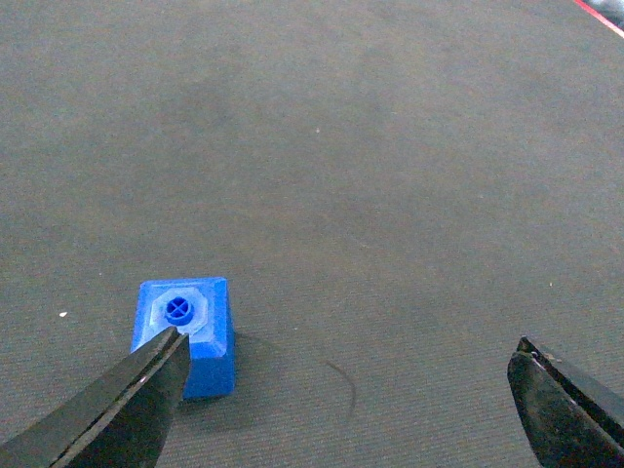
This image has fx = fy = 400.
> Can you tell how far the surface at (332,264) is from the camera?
31.4 cm
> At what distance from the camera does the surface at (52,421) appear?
6.8 cm
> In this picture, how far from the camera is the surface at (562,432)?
8.1 cm
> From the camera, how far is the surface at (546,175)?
42.5 cm
